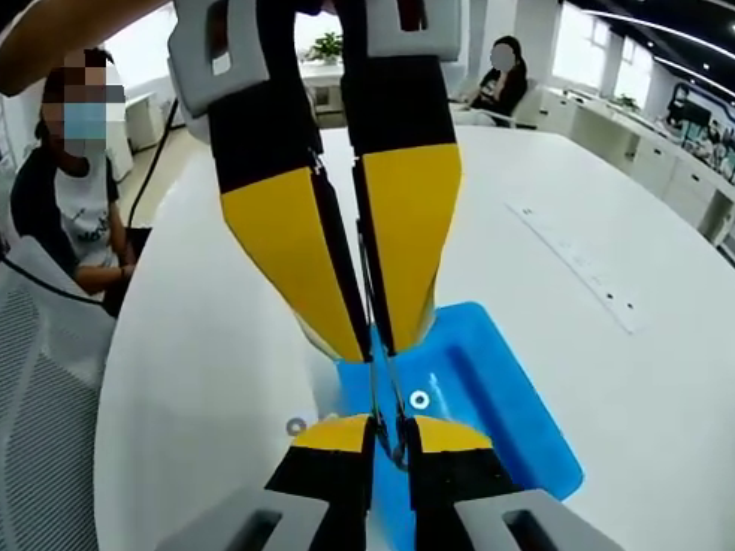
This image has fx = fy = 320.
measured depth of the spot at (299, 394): 9 inches
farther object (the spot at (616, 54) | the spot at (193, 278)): The spot at (616, 54)
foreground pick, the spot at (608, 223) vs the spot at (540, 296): The spot at (540, 296)
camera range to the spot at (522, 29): 110 inches
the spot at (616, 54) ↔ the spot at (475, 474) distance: 243 inches
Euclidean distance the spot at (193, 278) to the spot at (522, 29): 181 inches
